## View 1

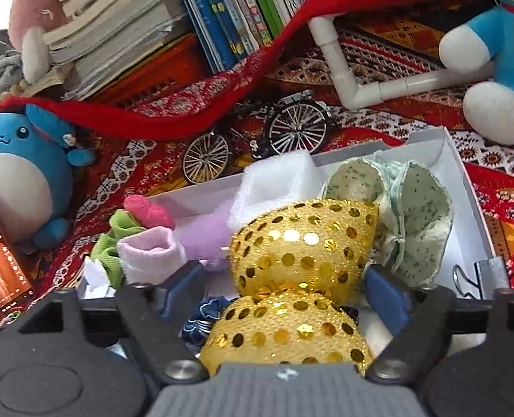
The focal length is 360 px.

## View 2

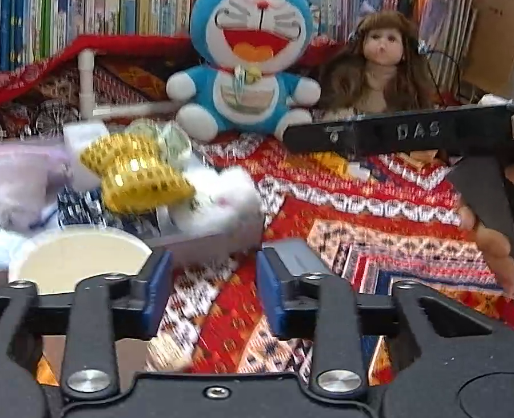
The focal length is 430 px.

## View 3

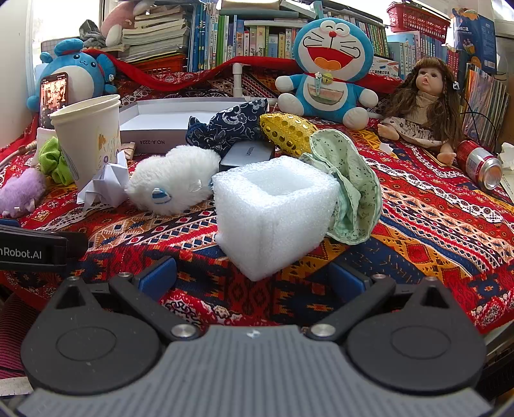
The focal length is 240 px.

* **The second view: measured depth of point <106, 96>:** 62.4 cm
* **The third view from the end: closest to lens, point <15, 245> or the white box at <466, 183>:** The white box at <466, 183>
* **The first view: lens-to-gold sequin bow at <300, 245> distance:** 15.7 cm
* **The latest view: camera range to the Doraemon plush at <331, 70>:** 41.1 cm
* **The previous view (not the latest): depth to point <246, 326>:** 31.0 cm
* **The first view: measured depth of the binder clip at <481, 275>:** 13.4 cm
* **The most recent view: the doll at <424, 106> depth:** 38.6 cm
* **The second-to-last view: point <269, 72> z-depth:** 57.5 cm
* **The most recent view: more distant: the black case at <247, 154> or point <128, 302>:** The black case at <247, 154>
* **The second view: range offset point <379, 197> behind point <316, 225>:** 7.7 cm
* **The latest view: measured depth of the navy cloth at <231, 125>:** 23.6 cm
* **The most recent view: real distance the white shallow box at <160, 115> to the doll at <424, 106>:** 56.8 cm
